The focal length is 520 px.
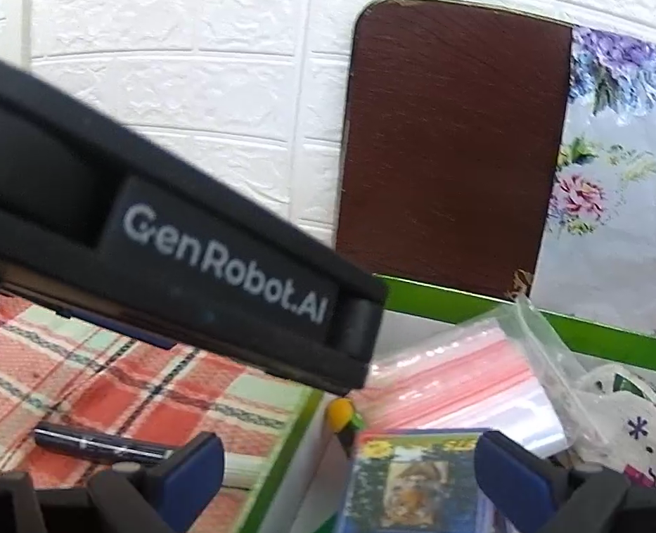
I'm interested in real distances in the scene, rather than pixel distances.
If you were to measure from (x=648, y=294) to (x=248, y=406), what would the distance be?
0.33 m

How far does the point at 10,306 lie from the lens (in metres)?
0.37

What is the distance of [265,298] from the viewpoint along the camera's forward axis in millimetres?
70

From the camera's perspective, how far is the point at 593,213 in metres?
0.37

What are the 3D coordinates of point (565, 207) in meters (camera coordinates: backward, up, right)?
(-0.373, 0.048, 0.181)

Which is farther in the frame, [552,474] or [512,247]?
[512,247]

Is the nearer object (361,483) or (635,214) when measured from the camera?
(361,483)

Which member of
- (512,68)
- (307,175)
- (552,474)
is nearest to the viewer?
(552,474)

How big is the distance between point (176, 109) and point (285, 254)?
441mm

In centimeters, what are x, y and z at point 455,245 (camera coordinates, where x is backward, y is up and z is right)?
(-41.9, 1.8, 10.4)

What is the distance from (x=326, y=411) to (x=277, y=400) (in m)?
0.07

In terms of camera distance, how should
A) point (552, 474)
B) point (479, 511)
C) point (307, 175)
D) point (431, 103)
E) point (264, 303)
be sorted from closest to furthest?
point (264, 303)
point (552, 474)
point (479, 511)
point (431, 103)
point (307, 175)

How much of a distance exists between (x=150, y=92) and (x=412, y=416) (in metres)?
0.39

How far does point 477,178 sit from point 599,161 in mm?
97

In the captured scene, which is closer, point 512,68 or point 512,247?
point 512,68

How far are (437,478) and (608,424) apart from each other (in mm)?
99

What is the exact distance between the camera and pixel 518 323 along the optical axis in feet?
0.88

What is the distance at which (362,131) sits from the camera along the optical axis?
1.348 ft

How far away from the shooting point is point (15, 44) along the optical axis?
1.547 ft

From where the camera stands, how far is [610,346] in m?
0.29

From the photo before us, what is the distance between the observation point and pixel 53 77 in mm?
484

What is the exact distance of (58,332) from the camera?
1.161 ft

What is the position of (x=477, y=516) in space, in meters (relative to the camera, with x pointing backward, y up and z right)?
(-0.168, -0.089, 0.053)
